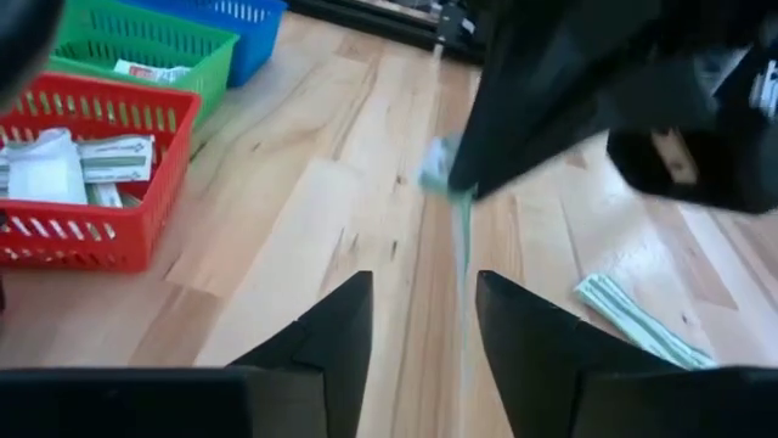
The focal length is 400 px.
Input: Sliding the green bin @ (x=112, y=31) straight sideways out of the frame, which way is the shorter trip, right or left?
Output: left
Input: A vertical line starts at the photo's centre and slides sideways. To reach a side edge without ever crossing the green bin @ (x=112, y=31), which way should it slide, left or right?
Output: right
